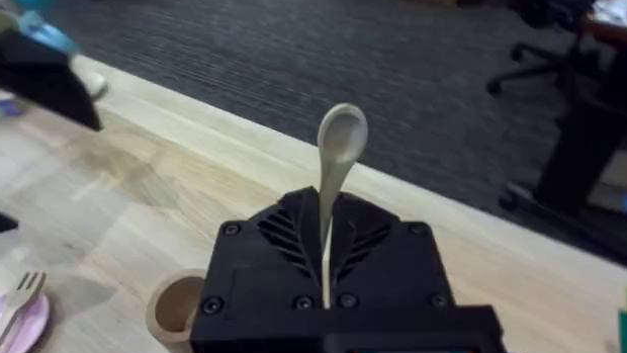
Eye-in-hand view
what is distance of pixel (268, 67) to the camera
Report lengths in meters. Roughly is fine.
Around 2.35 meters

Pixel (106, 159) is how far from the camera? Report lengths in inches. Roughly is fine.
Around 20 inches

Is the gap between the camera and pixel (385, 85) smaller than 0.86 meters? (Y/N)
N

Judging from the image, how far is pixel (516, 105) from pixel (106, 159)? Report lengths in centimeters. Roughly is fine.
Around 189 centimeters

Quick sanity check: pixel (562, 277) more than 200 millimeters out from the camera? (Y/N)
Y

